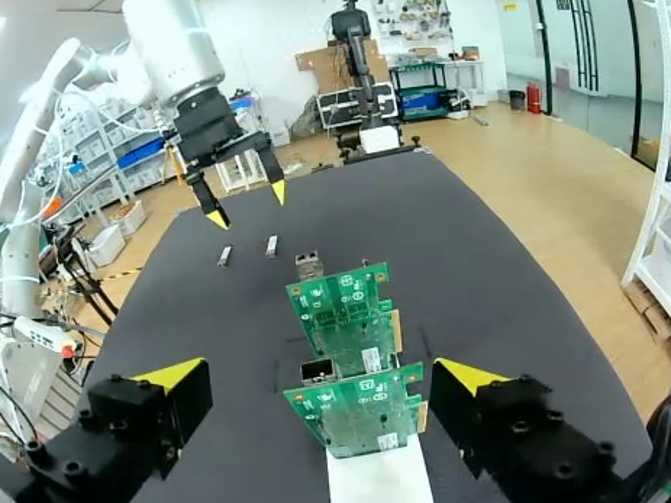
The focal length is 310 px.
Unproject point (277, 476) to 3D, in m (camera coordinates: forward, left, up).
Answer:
(0.212, 0.050, -0.197)

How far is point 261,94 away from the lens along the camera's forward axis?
10.913ft

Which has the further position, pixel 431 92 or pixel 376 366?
pixel 431 92

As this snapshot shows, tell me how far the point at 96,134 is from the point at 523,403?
527.0 cm

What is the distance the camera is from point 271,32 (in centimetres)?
290.1

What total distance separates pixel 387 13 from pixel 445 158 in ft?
7.790

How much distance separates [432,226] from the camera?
0.457m

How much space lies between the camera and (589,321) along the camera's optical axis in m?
0.941

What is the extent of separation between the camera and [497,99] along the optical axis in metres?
3.821

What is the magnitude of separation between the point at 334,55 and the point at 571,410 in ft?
11.920

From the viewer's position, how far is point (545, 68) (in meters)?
2.832

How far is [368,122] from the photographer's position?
2.250 metres

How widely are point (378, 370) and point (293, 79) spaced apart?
3.778 meters

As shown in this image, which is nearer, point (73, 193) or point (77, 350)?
point (77, 350)

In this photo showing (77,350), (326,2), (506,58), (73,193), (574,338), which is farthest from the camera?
(506,58)

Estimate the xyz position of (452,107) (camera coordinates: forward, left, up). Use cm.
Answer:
(336.4, -148.2, 181.7)

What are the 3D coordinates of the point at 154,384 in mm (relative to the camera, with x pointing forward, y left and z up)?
(65, 48, -35)

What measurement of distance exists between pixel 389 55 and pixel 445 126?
1281 mm

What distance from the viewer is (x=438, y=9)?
9.866 feet

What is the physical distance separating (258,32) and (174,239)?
136.56 inches

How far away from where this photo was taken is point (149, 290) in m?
0.490

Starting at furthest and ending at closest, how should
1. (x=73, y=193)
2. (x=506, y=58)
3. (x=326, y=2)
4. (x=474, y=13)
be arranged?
(x=506, y=58) > (x=474, y=13) > (x=326, y=2) > (x=73, y=193)

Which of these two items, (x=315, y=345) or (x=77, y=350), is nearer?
(x=315, y=345)
